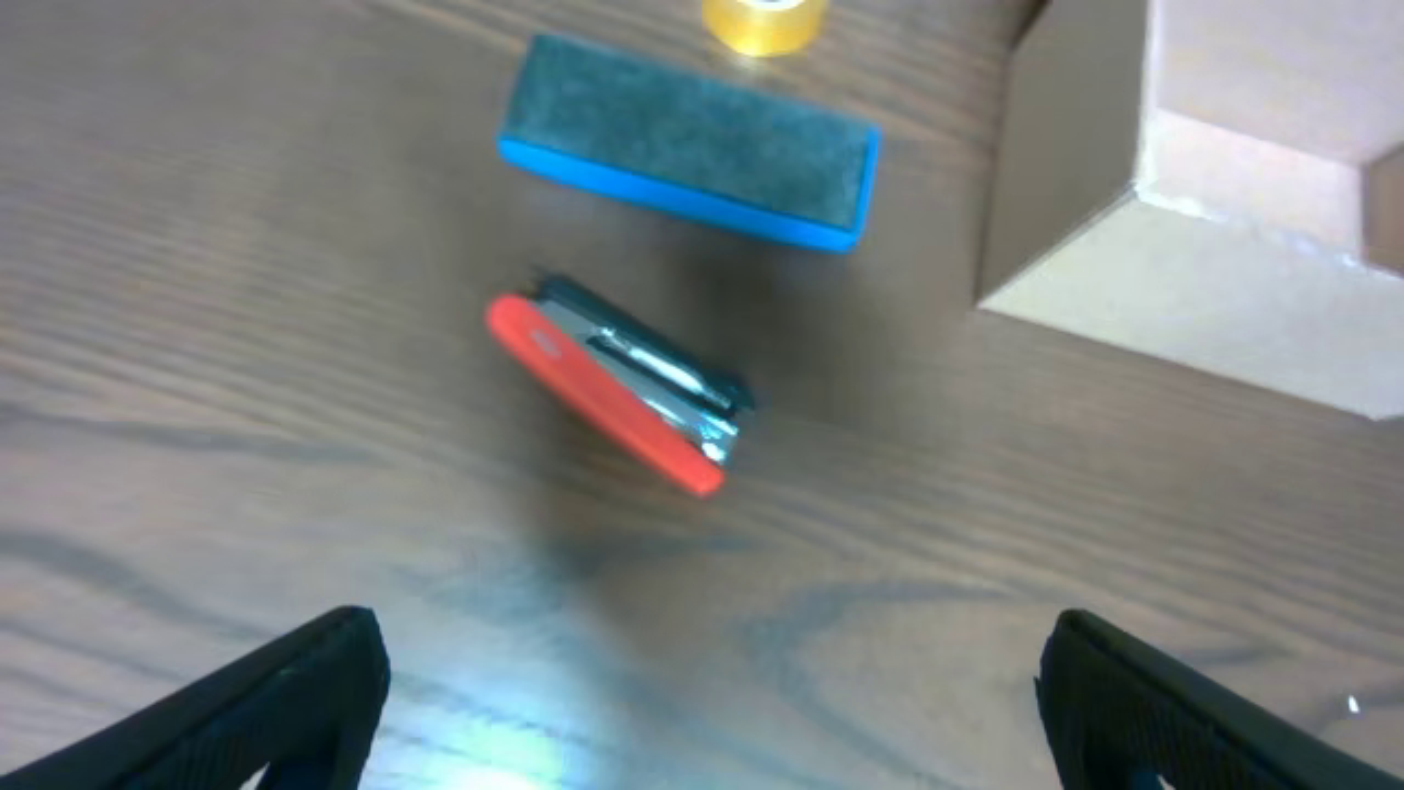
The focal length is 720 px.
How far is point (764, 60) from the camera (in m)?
0.321
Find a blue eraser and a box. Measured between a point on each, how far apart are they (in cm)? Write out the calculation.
Blue eraser: pixel (674, 141), depth ≈ 27.6 cm
Box: pixel (1196, 238), depth ≈ 21.6 cm
Gap in the image plane ≈ 17.0 cm
Depth gap = 27.6 - 21.6 = 6.0 cm
Total distance = sqrt(gap in the image plane^2 + depth gap^2) = sqrt(17.0^2 + 6.0^2) = 18.0 cm
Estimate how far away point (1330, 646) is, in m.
0.286
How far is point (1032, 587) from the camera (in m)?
0.277
